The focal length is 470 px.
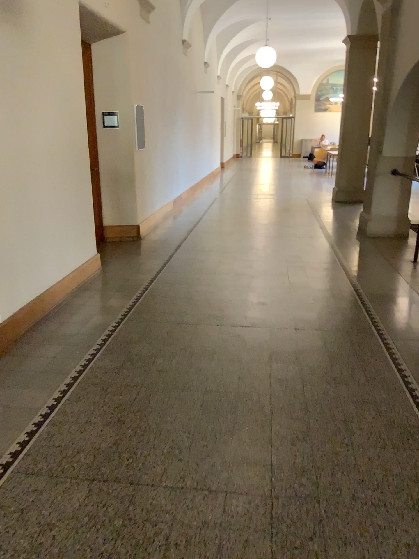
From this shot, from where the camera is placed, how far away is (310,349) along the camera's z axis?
11.0 feet

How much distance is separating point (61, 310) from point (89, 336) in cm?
62

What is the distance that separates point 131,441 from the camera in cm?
238

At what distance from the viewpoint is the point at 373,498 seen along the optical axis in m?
2.00

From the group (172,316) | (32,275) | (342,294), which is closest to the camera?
(32,275)

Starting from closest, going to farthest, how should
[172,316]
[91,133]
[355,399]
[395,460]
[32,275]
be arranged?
[395,460]
[355,399]
[32,275]
[172,316]
[91,133]

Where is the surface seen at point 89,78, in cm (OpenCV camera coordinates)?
(-123, -201, 482)

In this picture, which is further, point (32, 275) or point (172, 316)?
point (172, 316)

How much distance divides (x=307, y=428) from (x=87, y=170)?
3514 millimetres

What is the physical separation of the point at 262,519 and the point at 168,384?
116cm

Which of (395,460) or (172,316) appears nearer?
(395,460)

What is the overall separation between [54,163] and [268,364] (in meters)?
2.47

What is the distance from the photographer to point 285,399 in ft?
9.00

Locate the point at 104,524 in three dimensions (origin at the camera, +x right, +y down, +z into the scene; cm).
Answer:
(-42, 100, 187)

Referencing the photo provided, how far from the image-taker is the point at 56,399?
8.96ft

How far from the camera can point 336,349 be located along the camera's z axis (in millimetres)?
3354

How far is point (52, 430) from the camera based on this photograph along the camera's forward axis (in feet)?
8.07

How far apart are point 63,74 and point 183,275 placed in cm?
221

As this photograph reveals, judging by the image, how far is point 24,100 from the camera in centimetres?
343

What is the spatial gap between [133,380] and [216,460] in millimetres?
910

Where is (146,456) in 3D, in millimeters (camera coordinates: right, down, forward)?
(-303, 887, 2264)

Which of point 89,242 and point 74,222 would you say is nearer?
point 74,222

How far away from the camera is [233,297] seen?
14.3ft
